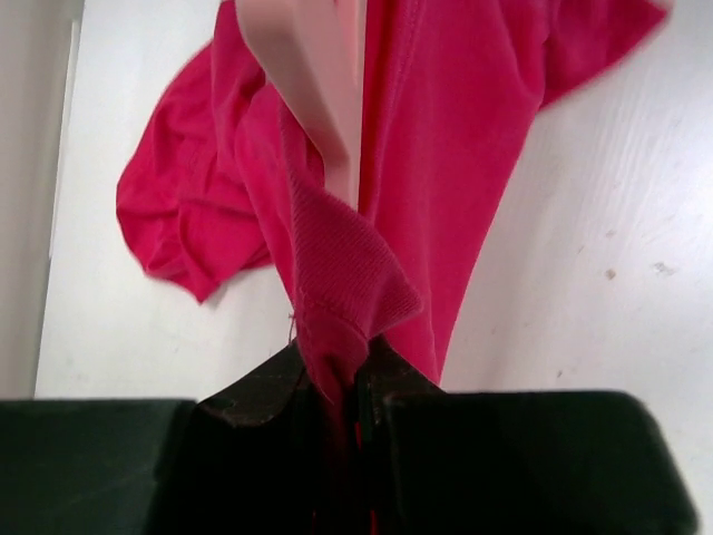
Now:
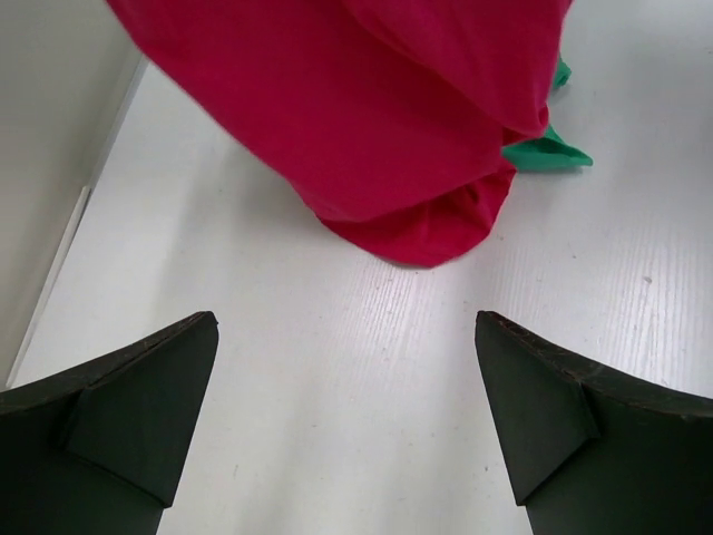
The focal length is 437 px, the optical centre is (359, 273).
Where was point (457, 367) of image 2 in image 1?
[533, 248]
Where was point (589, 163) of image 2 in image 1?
out of view
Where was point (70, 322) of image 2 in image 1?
[90, 190]
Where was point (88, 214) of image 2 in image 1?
[83, 57]
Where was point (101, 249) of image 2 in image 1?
[105, 101]
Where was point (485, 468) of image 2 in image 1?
[557, 373]
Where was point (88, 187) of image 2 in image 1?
[77, 20]
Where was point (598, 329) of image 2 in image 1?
out of view
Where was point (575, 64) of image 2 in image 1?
out of view
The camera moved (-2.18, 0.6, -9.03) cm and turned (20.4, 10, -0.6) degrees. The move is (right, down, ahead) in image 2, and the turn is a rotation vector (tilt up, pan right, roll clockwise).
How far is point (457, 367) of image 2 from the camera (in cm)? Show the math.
Same point in image 1: (533, 248)
Lens distortion: small
Without the rotation = (533, 248) rotated by (-20.4, -10, 0.6) degrees = (454, 407)
Parallax in y = 407 - 367 = 40 px
Pixels from centre = 407 - 273 = 134 px
Depth = (focal length * move down - pixels from centre * move ahead) / parallax = (437 * 0.6 - 134 * (-9.03)) / 40 = (262.2 - (-1210.02)) / 40 = 1472.22 / 40 = 36.8 cm
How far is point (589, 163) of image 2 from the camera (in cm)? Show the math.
Same point in image 1: out of view, so can't triangulate
Estimated depth ~ 38.8 cm
